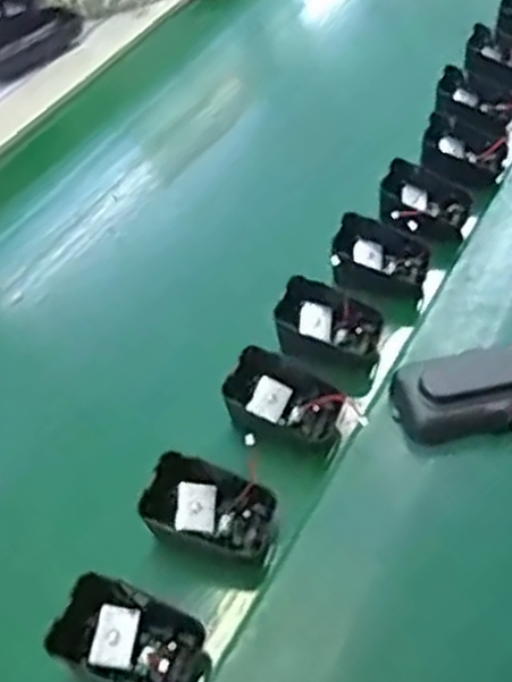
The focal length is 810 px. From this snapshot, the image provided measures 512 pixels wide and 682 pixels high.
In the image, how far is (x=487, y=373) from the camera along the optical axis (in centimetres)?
48.0

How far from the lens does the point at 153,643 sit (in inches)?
16.11

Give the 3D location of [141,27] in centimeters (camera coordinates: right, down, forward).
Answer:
(-11.8, -32.7, 85.2)

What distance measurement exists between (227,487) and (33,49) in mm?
537

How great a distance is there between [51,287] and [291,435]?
0.756 feet

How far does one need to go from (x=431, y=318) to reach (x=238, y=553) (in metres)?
0.204

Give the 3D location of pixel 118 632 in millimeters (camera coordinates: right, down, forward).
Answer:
(-67, 145, 409)

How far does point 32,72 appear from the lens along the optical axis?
0.796m

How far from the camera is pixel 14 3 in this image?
2.851 feet

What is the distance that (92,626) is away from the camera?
1.315 feet

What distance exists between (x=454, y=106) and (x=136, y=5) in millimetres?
381

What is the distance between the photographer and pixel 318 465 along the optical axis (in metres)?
0.482

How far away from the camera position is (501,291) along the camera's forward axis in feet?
1.803

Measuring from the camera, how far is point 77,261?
609mm

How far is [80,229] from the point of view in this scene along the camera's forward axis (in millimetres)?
648

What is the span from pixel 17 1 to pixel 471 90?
19.51 inches

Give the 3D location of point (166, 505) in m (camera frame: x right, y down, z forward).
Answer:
(-0.047, 0.088, 0.440)
